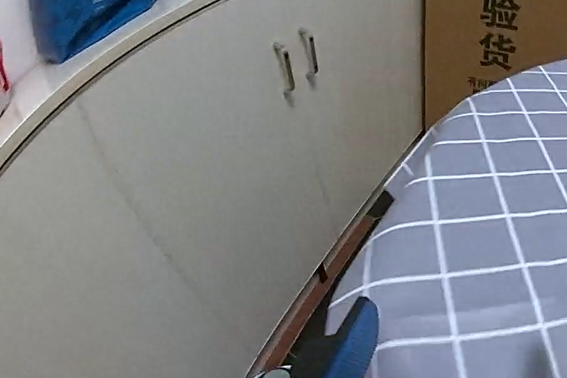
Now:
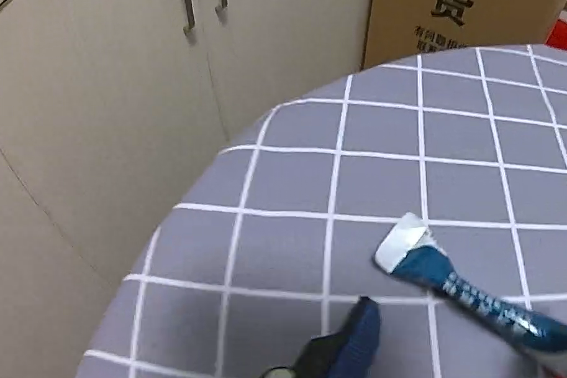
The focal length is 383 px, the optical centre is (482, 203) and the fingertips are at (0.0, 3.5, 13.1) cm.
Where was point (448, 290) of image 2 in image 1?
out of view
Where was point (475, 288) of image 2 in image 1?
out of view
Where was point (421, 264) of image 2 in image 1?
out of view
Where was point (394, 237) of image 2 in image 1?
out of view
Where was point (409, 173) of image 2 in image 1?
out of view
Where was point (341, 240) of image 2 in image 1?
[549, 147]
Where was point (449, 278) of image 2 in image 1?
out of view
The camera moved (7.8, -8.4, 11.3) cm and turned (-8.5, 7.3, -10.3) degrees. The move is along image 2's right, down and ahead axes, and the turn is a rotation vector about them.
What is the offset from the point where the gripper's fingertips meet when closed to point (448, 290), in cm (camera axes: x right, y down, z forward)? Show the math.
In image 1: out of view, so can't triangulate
Depth by eye ≈ 13.6 cm
Right of the camera = (x - centre x) * depth / focal length = (448 - 482) * 13.6 / 383 = -1.2 cm
Down from the camera = (y - centre y) * depth / focal length = (290 - 203) * 13.6 / 383 = 3.1 cm
From the fingertips = (right, down, depth) - fingertips = (-1.2, 3.1, 13.6) - (0.0, 3.5, 13.1) = (-1.2, -0.4, 0.5) cm
Between the fingers? maybe
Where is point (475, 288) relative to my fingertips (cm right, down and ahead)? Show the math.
In image 1: out of view, so can't triangulate
Depth by eye ≈ 13.6 cm
Right of the camera = (x - centre x) * depth / focal length = (475 - 482) * 13.6 / 383 = -0.2 cm
Down from the camera = (y - centre y) * depth / focal length = (288 - 203) * 13.6 / 383 = 3.0 cm
From the fingertips = (right, down, depth) - fingertips = (-0.2, 3.0, 13.6) - (0.0, 3.5, 13.1) = (-0.2, -0.5, 0.5) cm
Between the fingers? maybe
